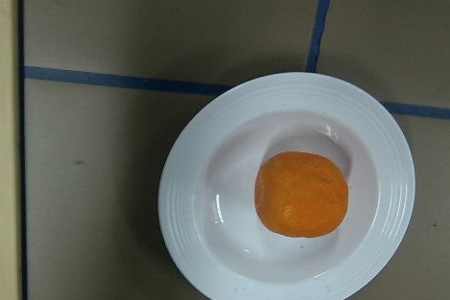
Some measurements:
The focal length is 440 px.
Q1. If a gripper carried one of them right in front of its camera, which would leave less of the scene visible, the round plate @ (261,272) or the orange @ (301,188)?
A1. the round plate

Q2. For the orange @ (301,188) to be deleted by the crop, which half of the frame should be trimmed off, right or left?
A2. right

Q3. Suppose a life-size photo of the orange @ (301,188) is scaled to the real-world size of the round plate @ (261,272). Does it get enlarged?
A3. yes

